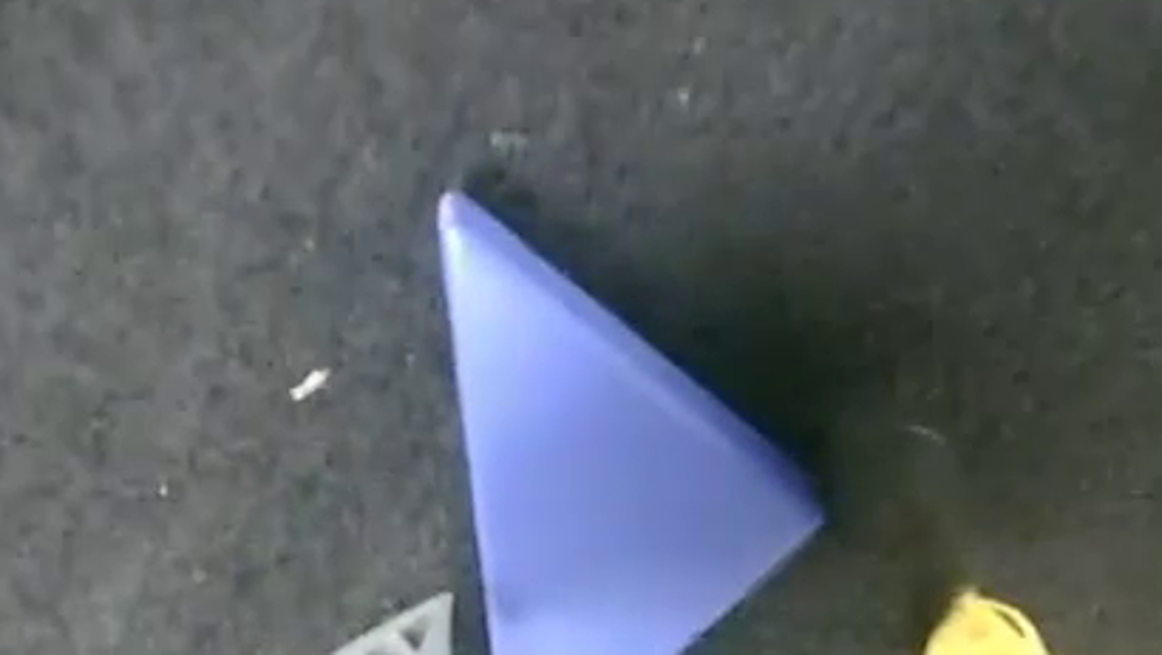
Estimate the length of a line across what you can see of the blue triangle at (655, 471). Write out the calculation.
Physical size ~ 3.2 cm
Edges: (471, 494), (789, 456)
Apparent size = sqrt((789 - 471)**2 + (494 - 456)**2) = 320 px
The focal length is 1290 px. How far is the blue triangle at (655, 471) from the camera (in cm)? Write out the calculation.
Distance = focal length * physical size / apparent size = 1290 * 3.2 / 320 = 12.9 cm
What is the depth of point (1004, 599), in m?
0.136
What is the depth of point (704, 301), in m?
0.119
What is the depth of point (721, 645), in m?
0.139
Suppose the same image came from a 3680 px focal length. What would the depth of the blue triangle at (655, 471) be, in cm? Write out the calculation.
Distance = focal length * physical size / apparent size = 3680 * 3.2 / 320 = 36.8 cm
